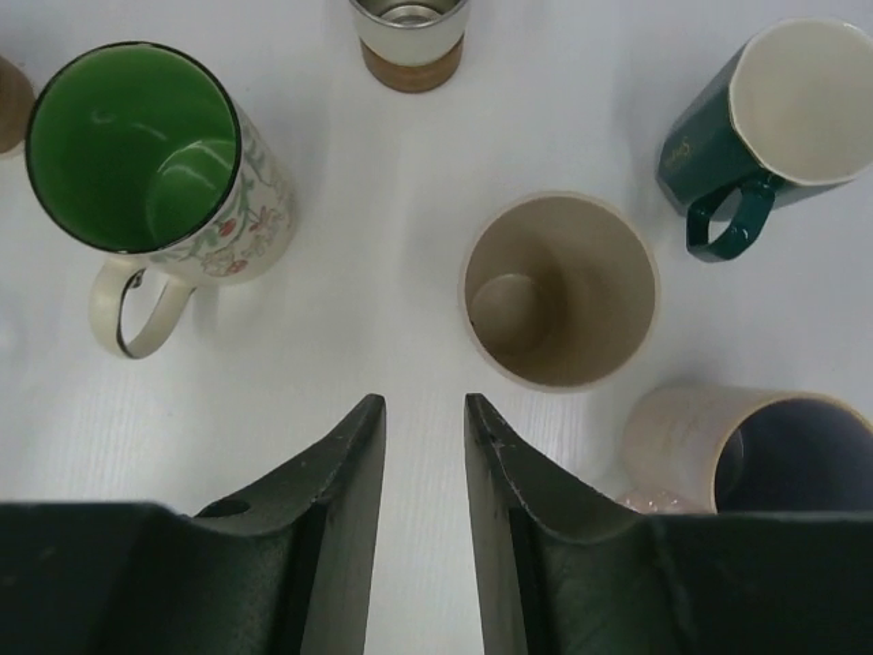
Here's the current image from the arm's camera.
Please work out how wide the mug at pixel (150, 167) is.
9.8cm

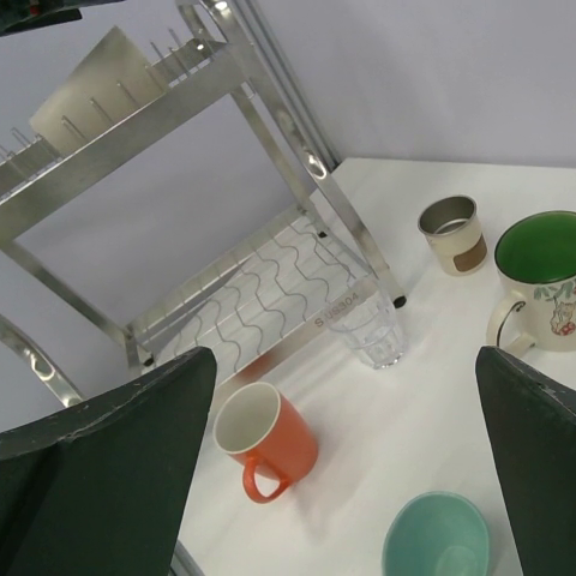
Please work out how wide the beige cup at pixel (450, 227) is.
6.7cm

